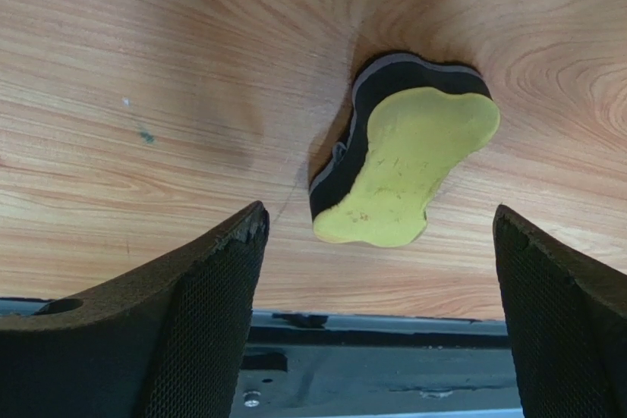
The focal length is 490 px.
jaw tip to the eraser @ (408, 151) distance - 0.9 inches
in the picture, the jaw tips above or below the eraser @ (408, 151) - below
